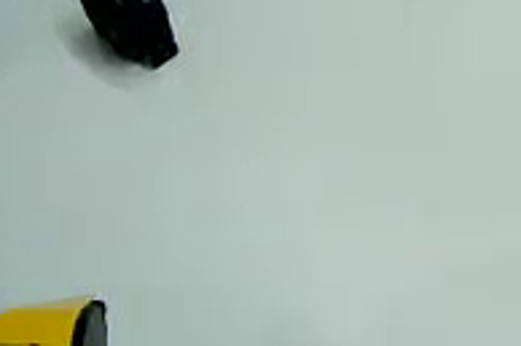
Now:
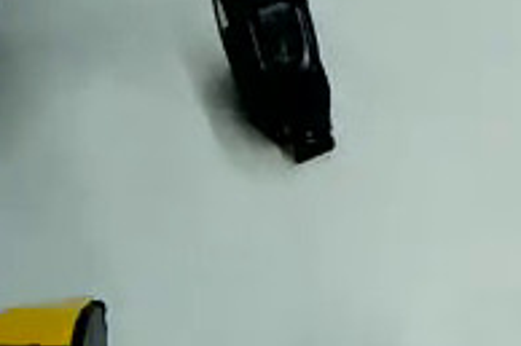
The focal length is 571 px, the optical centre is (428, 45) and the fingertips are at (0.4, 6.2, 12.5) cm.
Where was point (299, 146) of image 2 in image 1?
[153, 57]
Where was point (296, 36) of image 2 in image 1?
out of view
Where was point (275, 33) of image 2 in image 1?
out of view
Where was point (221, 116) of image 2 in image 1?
[92, 57]
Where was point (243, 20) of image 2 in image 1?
out of view
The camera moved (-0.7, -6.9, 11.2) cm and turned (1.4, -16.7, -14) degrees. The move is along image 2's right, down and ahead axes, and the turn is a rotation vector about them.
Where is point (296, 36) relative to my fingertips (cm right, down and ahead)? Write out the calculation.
In image 1: out of view, so can't triangulate
Depth ~ 28.7 cm
Right of the camera = (x - centre x) * depth / focal length = (296 - 428) * 28.7 / 571 = -6.6 cm
Down from the camera = (y - centre y) * depth / focal length = (36 - 45) * 28.7 / 571 = -0.5 cm
Offset = (right, down, depth) - fingertips = (-6.6, -0.5, 28.7) - (0.4, 6.2, 12.5) = (-7.0, -6.7, 16.2) cm
Between the fingers? no
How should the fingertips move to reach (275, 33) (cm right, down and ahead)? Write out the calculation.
In image 1: out of view, so can't triangulate
Depth ~ 28.1 cm
Right of the camera ~ -7.7 cm
Down from the camera ~ -0.6 cm
Offset = (right, down, depth) - fingertips = (-7.7, -0.6, 28.1) - (0.4, 6.2, 12.5) = (-8.1, -6.8, 15.6) cm
Between the fingers? no
